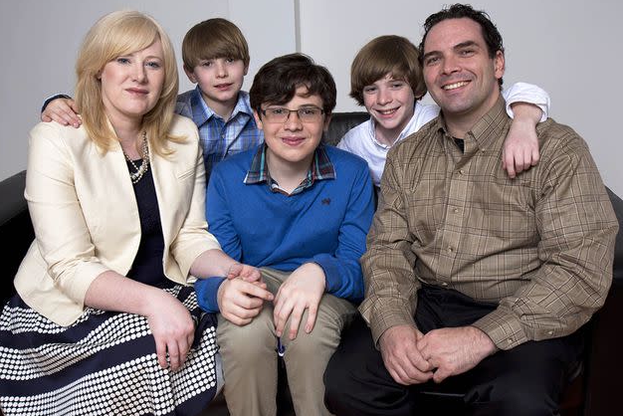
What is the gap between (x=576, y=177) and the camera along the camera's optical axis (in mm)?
1644

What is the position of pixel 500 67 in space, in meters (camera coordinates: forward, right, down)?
(1.95, 0.58, -0.43)

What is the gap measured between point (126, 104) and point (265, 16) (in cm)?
152

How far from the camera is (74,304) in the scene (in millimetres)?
1768

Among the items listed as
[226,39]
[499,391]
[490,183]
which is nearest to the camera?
[499,391]

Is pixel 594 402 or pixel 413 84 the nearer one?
pixel 594 402

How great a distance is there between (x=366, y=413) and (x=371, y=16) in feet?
7.80

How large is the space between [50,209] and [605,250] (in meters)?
1.45

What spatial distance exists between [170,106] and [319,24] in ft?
5.51

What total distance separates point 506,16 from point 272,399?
2522mm

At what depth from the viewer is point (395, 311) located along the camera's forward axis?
1.71 m

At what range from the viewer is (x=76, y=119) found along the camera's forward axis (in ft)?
6.02

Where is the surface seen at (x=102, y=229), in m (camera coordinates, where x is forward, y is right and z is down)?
(1.82, -0.59, 0.06)

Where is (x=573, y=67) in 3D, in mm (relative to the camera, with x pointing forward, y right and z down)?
(3444, 1413, -759)

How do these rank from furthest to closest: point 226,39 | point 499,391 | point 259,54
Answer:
1. point 259,54
2. point 226,39
3. point 499,391

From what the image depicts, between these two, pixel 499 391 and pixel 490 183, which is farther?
pixel 490 183

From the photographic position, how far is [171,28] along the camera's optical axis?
3461 millimetres

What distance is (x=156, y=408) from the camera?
1608 millimetres

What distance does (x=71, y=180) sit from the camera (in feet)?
5.84

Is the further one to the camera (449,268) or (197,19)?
(197,19)

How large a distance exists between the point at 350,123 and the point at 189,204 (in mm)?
874

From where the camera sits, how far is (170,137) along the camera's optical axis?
78.3 inches

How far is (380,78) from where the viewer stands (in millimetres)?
2294
